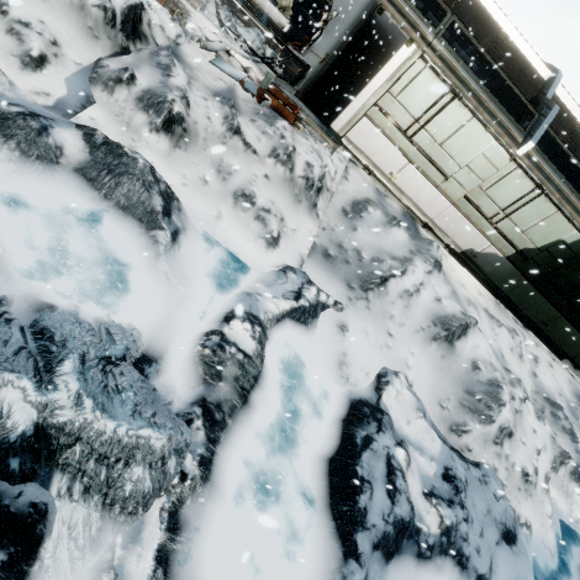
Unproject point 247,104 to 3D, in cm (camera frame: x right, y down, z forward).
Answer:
(-101, -424, 898)

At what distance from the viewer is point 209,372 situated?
5.20 m

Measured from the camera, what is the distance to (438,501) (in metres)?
6.73

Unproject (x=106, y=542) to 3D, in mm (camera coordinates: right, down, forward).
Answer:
(-1740, 2386, 3576)

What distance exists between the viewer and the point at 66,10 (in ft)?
21.4

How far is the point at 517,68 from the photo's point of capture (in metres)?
11.8

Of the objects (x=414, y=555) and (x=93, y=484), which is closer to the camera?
(x=93, y=484)

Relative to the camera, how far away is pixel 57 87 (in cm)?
607

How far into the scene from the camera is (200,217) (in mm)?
7064

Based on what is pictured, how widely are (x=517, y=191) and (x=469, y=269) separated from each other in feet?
8.77

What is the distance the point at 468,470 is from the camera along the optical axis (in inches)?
315

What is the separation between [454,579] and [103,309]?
6.79 m

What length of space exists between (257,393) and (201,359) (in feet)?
3.34

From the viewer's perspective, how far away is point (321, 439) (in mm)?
6251

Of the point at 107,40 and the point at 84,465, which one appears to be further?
the point at 107,40

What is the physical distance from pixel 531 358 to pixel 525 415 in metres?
3.63

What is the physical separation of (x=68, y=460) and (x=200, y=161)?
18.4ft

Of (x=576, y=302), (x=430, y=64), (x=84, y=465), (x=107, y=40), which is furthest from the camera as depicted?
(x=576, y=302)

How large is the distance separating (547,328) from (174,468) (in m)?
13.7

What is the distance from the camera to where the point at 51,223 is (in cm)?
518

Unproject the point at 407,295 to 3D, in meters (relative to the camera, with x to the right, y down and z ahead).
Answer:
(2.65, 0.13, 9.33)

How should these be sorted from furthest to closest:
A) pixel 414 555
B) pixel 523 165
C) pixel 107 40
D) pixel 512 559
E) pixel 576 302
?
pixel 576 302, pixel 523 165, pixel 512 559, pixel 107 40, pixel 414 555

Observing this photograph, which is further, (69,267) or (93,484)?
(69,267)
